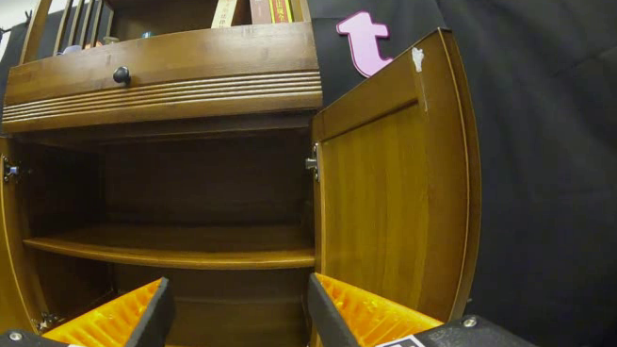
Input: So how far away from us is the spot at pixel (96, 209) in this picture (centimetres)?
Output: 67.3cm
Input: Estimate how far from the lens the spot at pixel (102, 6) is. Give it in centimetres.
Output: 64.7cm
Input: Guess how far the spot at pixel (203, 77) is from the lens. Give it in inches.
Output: 14.9in
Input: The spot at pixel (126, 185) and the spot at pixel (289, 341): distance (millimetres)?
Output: 646mm
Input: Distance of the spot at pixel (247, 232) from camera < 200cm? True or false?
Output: True
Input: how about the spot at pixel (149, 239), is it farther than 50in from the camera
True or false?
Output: False
